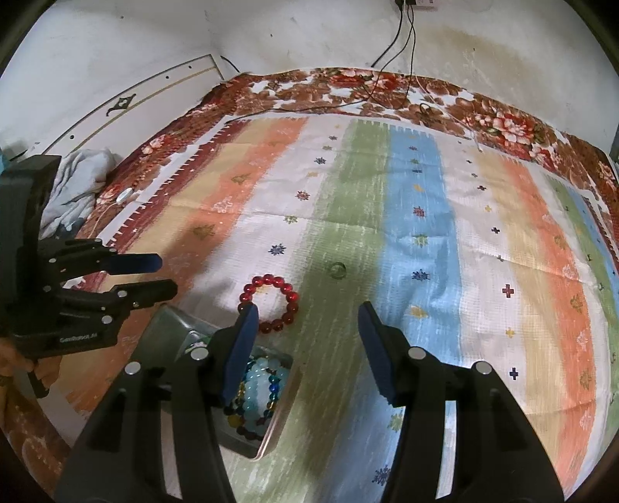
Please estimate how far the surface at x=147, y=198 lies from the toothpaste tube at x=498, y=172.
Toothpaste tube not found
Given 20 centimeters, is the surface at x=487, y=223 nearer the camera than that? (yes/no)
No
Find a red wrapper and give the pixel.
Not visible
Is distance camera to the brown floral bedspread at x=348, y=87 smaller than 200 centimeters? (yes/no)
Yes
